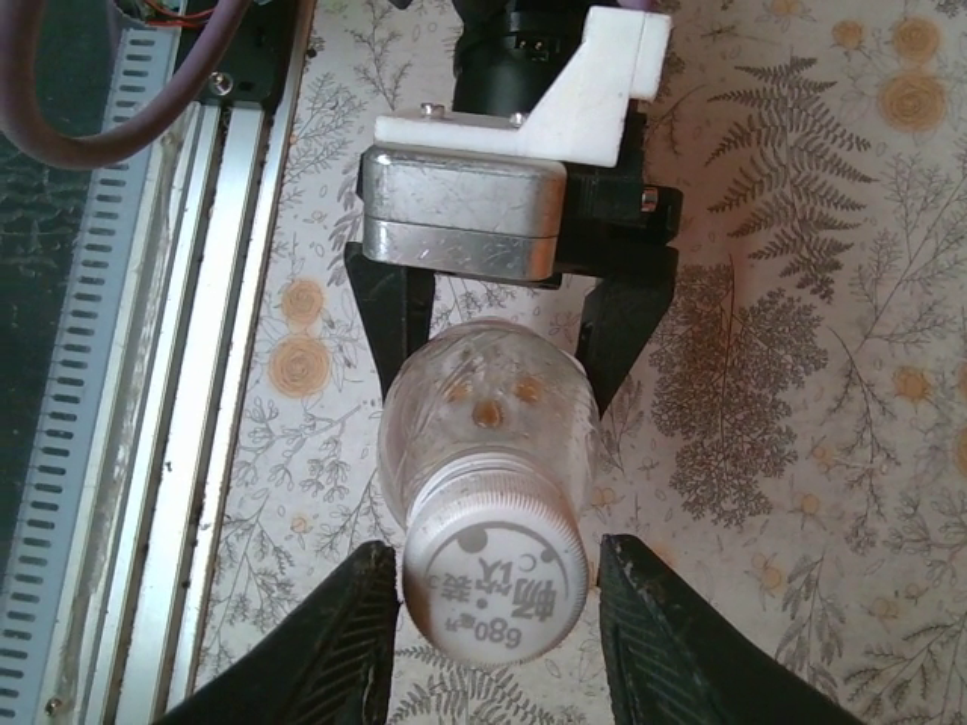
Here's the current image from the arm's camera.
**Question:** Towing the whitish ribbed bottle cap near (490,582) and the aluminium rail near (176,302) away from the lens together, is the aluminium rail near (176,302) the trailing one?
**Answer:** no

**Question:** In the camera image, which way should you not move to go from the whitish ribbed bottle cap near (490,582) toward the aluminium rail near (176,302), left or right?
**Answer:** right

**Question:** If the arm must stay on the far side of the whitish ribbed bottle cap near (490,582) from the aluminium rail near (176,302), which side of the whitish ribbed bottle cap near (490,582) should it be on, left or right?
**Answer:** right

